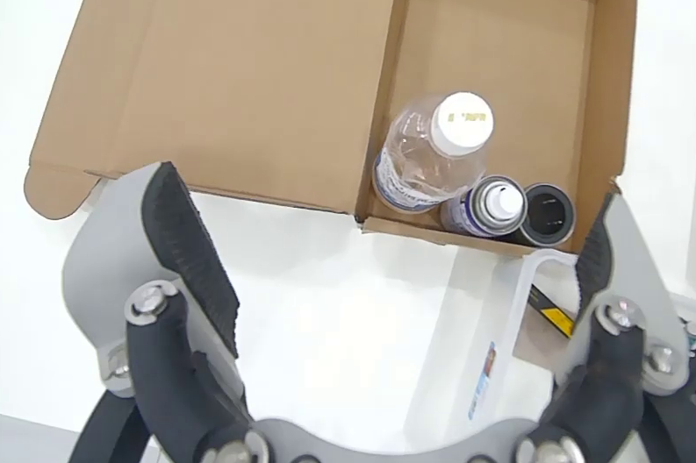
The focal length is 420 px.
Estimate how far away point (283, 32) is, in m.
0.35
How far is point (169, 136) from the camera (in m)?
0.33
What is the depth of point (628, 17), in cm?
39.7
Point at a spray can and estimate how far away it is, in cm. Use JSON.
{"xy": [489, 204], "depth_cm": 29.7}
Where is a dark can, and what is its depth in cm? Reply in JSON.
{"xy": [546, 215], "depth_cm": 33.7}
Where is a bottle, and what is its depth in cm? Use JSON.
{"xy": [440, 152], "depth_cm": 22.8}
